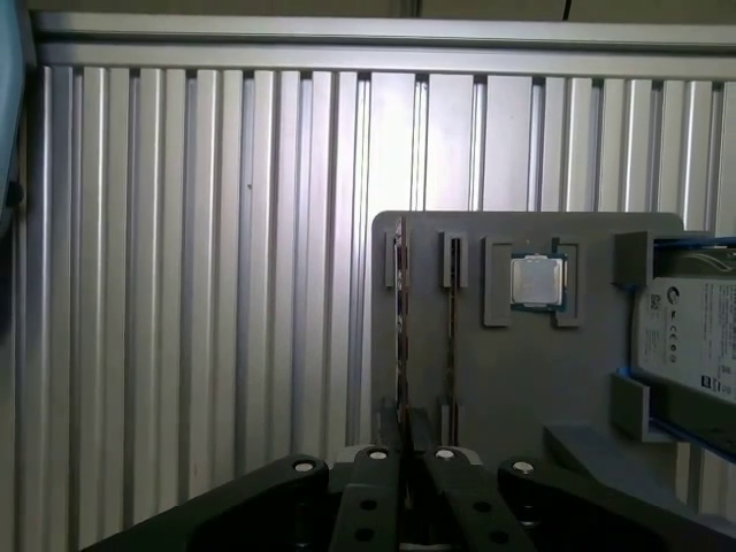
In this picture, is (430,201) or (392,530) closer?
(392,530)

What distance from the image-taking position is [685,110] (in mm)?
300

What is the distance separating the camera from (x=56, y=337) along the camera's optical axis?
0.32 m

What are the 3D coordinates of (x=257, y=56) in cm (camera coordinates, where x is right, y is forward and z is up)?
(-7.6, 30.7, 15.2)

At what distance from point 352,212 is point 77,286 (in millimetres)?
200

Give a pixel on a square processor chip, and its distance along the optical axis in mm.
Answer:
(538, 282), 291 mm

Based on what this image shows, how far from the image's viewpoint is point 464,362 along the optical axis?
30.2 cm

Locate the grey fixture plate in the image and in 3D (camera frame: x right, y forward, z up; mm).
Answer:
(507, 378), at (93, 302, -65)

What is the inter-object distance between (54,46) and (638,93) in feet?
1.31

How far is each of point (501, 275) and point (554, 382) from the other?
8.1 centimetres

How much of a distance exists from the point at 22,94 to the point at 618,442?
447mm

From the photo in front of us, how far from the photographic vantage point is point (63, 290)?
0.32 meters

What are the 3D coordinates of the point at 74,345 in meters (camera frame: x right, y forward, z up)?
(-0.208, 0.318, -0.046)

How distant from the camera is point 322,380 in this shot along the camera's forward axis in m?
0.31

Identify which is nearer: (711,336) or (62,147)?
(711,336)

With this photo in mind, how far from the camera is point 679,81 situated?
300 mm

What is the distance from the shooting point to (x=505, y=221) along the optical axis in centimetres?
29.9

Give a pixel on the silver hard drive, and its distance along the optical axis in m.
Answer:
[696, 332], 0.236 m

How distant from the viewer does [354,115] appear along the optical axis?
1.004ft

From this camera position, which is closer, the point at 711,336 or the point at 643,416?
the point at 711,336

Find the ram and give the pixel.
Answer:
(400,332)
